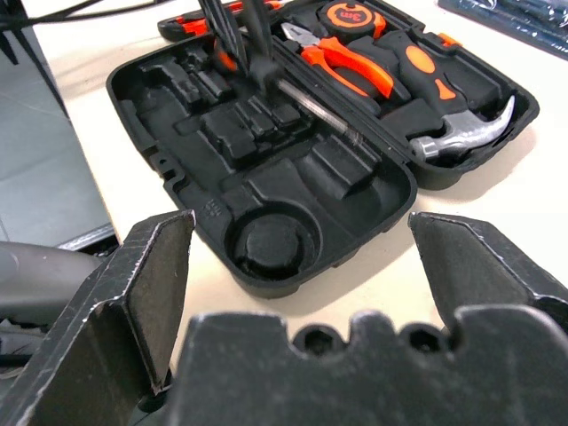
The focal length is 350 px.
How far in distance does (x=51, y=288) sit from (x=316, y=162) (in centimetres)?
32.4

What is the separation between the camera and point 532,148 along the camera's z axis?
0.897ft

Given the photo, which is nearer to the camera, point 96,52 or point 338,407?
point 338,407

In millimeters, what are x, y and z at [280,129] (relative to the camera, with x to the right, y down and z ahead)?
(-1, -62, 267)

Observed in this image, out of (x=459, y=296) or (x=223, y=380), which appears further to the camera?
(x=459, y=296)

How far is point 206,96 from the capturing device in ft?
0.977

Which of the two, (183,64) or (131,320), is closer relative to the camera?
(131,320)

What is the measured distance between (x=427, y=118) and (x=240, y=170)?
0.149 meters

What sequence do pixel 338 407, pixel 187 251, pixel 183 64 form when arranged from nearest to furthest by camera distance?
pixel 338 407, pixel 187 251, pixel 183 64

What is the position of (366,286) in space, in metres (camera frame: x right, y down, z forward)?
(0.054, 0.047, 0.219)

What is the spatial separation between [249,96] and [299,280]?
173 millimetres

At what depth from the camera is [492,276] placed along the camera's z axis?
2.64 inches

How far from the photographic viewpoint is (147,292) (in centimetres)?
6.5

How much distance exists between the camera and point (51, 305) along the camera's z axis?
0.375 metres

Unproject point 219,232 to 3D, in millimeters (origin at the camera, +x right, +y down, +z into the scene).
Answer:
(-37, 14, 214)

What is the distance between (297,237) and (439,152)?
0.126 meters

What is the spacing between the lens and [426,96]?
284 millimetres

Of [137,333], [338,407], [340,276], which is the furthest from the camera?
[340,276]

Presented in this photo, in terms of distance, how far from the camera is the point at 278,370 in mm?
44

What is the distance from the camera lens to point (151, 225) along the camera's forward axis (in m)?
0.076

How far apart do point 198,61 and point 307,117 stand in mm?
115

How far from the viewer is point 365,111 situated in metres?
0.269
